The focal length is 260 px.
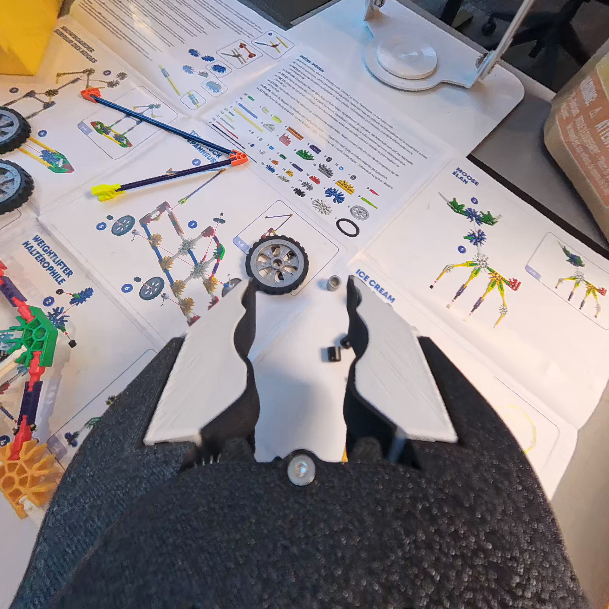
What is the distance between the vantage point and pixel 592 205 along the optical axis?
21.9 centimetres

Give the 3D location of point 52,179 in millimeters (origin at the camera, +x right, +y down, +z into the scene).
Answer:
(-193, -96, 196)

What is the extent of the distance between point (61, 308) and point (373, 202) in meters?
0.238

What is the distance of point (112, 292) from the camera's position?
173 millimetres

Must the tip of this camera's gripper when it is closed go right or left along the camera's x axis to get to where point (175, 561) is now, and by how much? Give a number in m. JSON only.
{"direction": "left", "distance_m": 0.020}

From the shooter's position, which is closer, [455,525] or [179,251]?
[455,525]

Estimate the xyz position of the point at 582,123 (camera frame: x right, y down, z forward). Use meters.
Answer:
(0.238, -0.155, 0.219)

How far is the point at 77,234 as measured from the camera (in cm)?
18.4

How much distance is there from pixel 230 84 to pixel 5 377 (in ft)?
0.940

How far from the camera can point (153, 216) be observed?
0.194 metres

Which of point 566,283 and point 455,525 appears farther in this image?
point 566,283

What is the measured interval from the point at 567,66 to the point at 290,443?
227.5 cm

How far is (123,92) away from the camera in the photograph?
0.226 m

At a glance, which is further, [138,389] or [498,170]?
[498,170]

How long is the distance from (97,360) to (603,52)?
0.464 meters

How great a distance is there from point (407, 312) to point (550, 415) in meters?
0.113

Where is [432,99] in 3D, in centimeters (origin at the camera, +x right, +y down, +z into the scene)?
(12.7, -20.3, 25.3)

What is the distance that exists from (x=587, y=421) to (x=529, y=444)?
0.047m

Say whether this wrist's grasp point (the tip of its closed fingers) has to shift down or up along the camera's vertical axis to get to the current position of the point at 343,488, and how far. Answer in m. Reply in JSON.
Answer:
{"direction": "down", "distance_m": 0.050}

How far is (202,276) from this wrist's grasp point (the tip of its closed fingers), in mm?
79

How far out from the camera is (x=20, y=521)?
13.3 centimetres

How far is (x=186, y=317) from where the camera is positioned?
0.173 m

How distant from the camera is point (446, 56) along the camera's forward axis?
0.882 feet

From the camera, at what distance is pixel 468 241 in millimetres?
207

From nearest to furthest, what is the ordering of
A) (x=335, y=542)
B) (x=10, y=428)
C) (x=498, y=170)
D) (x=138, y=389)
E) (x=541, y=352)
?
(x=335, y=542) < (x=138, y=389) < (x=10, y=428) < (x=541, y=352) < (x=498, y=170)

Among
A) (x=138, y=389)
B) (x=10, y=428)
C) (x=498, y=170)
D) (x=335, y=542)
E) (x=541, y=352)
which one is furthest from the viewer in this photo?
(x=498, y=170)

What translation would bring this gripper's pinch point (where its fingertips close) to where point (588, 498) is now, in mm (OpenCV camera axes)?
(174, 133, 4)
